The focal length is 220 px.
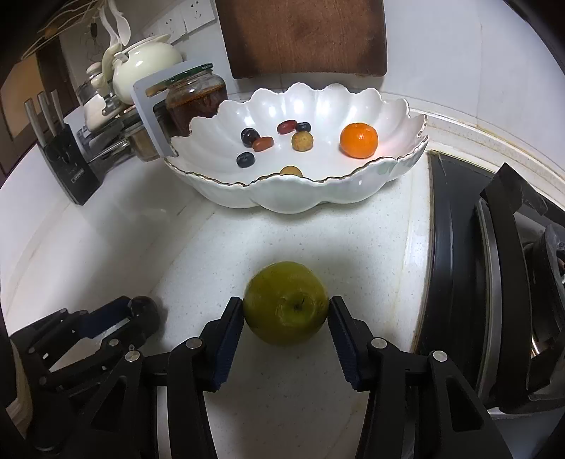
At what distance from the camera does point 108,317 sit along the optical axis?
0.117 m

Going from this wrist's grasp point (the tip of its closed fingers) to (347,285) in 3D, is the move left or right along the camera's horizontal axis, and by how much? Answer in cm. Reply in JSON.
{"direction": "right", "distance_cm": 4.2}

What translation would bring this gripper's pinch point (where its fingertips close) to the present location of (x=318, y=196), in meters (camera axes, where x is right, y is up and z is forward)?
(0.021, 0.067, 0.010)

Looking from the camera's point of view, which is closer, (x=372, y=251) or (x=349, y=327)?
(x=349, y=327)

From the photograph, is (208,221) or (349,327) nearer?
(349,327)

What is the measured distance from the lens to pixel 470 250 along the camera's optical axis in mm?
137

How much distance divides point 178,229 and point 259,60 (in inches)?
11.86

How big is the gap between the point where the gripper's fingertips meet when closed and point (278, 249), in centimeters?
5.8

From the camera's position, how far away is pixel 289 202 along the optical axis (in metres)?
0.150

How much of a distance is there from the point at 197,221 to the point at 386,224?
186 millimetres

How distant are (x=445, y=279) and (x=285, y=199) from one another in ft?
0.437

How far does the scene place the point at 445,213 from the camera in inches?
6.58

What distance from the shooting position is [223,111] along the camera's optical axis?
276mm

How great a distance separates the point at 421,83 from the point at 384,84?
0.196 ft

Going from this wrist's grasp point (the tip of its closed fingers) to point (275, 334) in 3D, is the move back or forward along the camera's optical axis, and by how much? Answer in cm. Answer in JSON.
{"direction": "back", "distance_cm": 2.7}

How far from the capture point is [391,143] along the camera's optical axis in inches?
8.32

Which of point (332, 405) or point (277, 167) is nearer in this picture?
point (332, 405)

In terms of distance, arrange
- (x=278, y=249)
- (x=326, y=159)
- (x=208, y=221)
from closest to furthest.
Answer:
(x=278, y=249), (x=208, y=221), (x=326, y=159)

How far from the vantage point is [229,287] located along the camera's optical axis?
0.161m

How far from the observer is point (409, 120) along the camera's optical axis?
7.26 inches

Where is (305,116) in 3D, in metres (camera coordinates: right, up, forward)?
(0.031, 0.198, 0.300)

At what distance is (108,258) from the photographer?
210mm

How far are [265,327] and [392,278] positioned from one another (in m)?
0.098

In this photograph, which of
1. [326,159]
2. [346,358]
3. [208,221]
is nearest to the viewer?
[346,358]

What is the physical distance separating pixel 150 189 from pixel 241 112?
0.612ft

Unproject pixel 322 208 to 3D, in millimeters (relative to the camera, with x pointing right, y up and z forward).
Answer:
(34, 32, 197)

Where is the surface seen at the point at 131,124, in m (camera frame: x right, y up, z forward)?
(-0.301, 0.231, 0.301)
